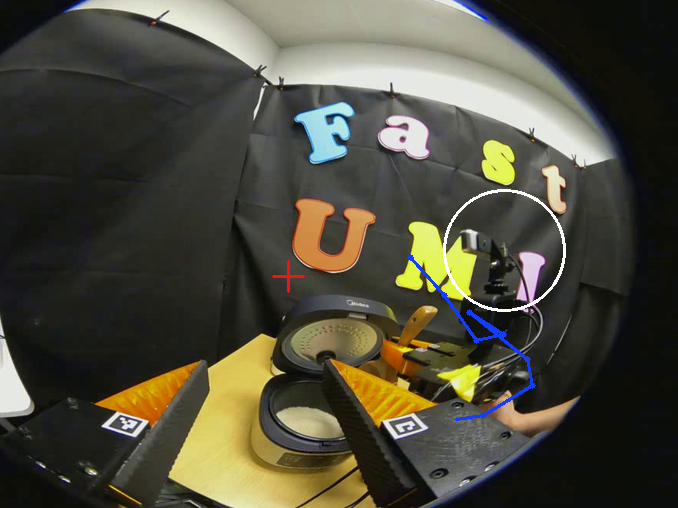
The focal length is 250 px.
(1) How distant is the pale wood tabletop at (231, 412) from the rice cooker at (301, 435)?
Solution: About 9.0 in.
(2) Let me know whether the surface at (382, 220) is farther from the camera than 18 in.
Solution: Yes.
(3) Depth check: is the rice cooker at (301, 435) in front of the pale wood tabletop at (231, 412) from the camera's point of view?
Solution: Yes.
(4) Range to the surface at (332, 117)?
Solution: About 37.5 in.
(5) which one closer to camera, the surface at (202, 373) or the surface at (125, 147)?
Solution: The surface at (202, 373).
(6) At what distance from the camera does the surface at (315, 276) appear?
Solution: About 37.9 in.
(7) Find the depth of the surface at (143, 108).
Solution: About 17.0 in.
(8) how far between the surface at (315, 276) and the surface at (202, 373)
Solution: About 33.4 in.
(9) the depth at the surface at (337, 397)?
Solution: About 4.6 in.
